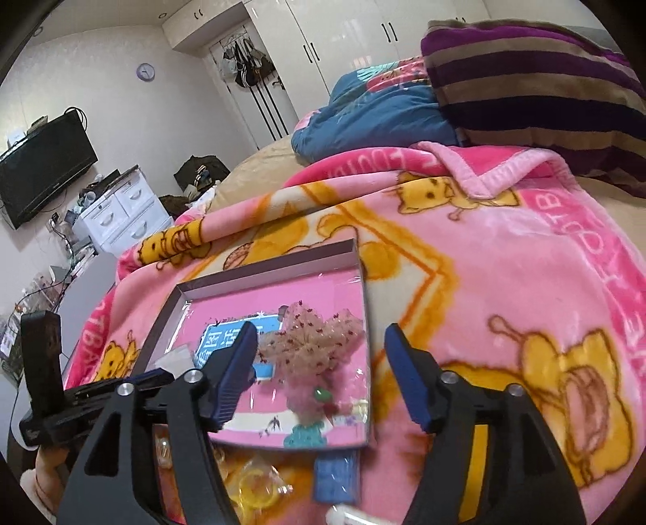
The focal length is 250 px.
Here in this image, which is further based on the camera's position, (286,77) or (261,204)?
(286,77)

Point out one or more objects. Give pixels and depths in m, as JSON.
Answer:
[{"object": "bow clip", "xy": [311, 343], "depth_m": 0.204}, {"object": "blue block", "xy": [337, 473], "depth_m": 0.126}]

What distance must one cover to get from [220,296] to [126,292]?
0.280m

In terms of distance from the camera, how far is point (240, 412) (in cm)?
20.6

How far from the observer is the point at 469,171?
0.332 m

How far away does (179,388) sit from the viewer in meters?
0.070

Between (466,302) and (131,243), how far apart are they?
1585 millimetres

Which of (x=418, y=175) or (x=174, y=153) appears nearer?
(x=418, y=175)

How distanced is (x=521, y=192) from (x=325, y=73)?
7.903 feet

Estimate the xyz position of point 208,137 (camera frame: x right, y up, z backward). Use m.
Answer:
(-1.290, 1.480, -2.351)

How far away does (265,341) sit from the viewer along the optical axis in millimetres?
218

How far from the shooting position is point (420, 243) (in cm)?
29.6

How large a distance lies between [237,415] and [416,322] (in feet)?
0.657

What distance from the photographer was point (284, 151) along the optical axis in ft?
3.632

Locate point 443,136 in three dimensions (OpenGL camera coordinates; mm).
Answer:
(243, 259, -402)

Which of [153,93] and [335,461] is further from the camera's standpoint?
[153,93]

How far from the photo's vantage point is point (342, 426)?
172mm

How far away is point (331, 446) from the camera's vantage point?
13.1 centimetres
